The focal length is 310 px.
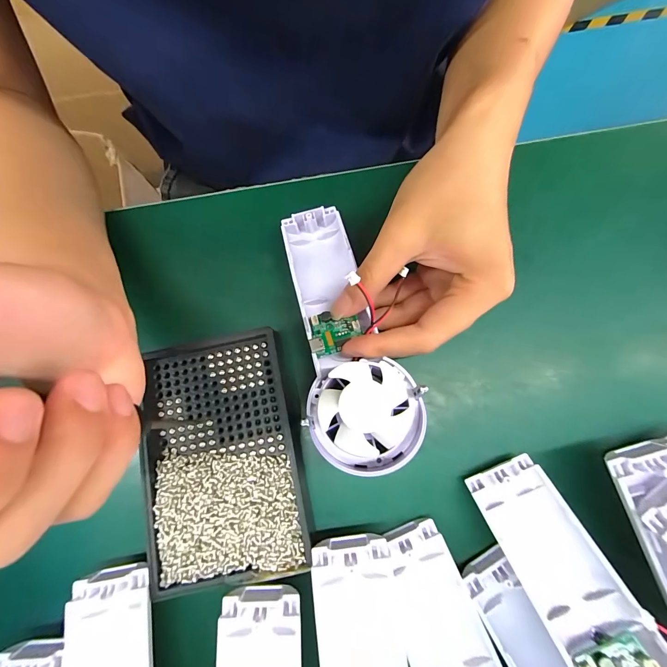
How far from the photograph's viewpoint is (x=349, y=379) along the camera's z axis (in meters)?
0.16

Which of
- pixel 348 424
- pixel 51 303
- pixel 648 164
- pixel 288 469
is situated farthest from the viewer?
pixel 648 164

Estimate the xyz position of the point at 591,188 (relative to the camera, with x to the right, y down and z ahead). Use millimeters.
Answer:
(622, -349, 749)

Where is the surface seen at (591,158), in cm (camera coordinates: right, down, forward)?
(64.5, -43.7, 77.6)

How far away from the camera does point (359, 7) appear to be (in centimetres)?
20.1

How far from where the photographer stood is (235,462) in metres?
0.19

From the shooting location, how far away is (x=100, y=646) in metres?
0.16

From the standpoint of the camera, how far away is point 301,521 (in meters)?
0.17

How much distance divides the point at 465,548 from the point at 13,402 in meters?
0.22

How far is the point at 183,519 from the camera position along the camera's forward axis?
17.6 centimetres

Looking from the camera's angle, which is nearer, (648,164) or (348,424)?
(348,424)

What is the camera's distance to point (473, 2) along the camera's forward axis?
201 mm

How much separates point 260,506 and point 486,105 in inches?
9.86

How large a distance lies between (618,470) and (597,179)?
2.868 feet

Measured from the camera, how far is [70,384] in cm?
9.9

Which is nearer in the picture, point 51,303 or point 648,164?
point 51,303

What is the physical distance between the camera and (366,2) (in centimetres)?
19.9

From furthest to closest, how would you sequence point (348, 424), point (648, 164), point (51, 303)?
point (648, 164)
point (348, 424)
point (51, 303)

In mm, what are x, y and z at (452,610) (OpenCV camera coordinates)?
(66, 153, 172)

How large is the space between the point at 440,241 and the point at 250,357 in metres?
0.13

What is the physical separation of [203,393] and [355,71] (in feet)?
0.85

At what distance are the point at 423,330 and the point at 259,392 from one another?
109 millimetres
